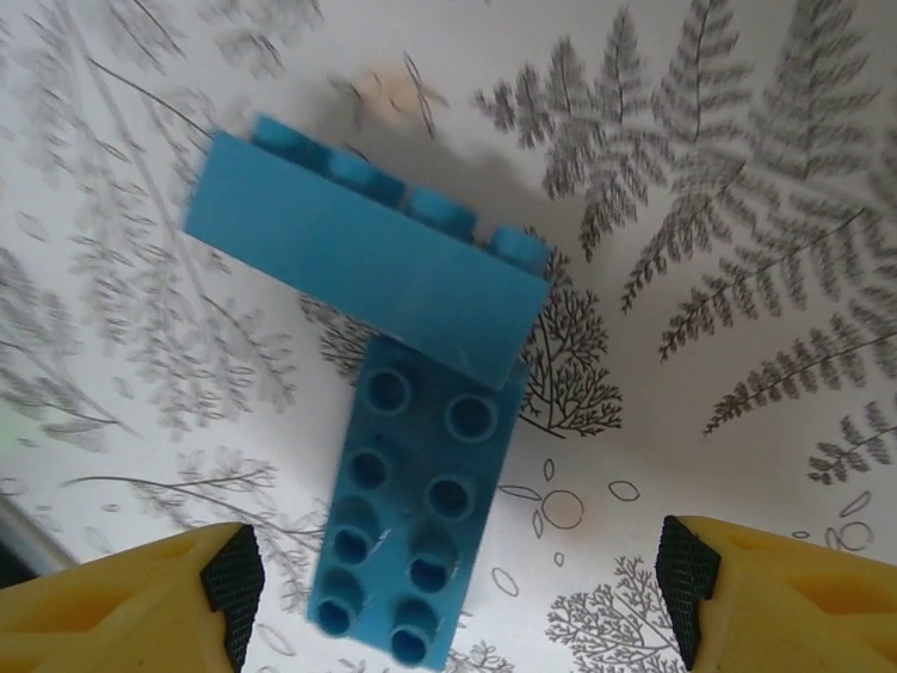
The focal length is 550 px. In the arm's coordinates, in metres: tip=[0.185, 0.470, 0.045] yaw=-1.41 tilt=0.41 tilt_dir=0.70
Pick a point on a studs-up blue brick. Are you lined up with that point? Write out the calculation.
Studs-up blue brick: at (415, 520)
Going straight down, the gripper lands at: (469, 522)
Error right in the image ≈ -0.010 m
Error up in the image ≈ 0.000 m
Image right, in the arm's axes = (cos(yaw), sin(yaw)) = (cos(-1.41), sin(-1.41)) = (0.160, -0.987)
Image up, in the arm's axes = (-sin(yaw), cos(yaw)) = (0.987, 0.160)
Move = error right × image right + error up × image up = -0.010 × (0.160, -0.987) + 0.000 × (0.987, 0.160) = (-0.002, 0.010) m
Goal = tip + move = (0.185, 0.470) + (-0.002, 0.010) = (0.183, 0.480) m
Distance to move = √((-0.002)² + 0.010²) = 0.010 m
Lined up (within 0.02 m)? 0.010 < 0.02, so yes
